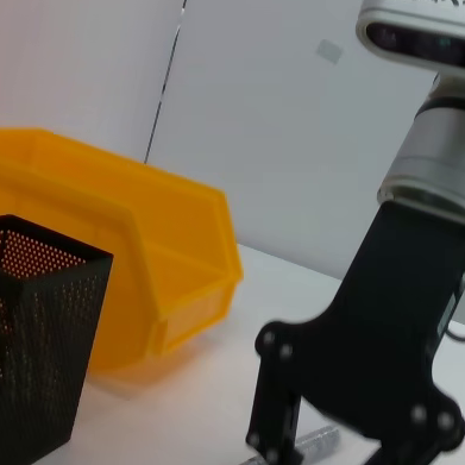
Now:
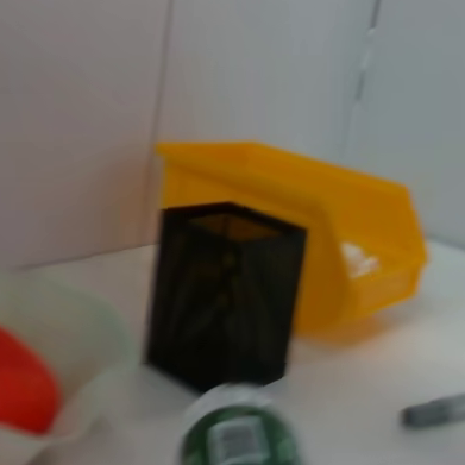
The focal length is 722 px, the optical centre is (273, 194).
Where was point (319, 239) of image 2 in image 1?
[123, 259]
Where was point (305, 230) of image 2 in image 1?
[110, 255]
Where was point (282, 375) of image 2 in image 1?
[67, 439]
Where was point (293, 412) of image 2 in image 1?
out of view
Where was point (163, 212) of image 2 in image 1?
out of view
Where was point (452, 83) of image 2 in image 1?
[266, 81]
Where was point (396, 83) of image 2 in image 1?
[207, 75]
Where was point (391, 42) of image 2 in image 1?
[204, 29]
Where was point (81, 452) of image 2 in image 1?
out of view
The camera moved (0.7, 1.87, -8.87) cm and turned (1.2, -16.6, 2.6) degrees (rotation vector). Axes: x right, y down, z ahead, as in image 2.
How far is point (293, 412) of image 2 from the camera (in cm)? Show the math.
Same point in image 1: out of view, so can't triangulate
Depth ≈ 46.3 cm
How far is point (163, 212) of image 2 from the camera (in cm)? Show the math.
Same point in image 1: out of view, so can't triangulate
Depth ≈ 46.6 cm
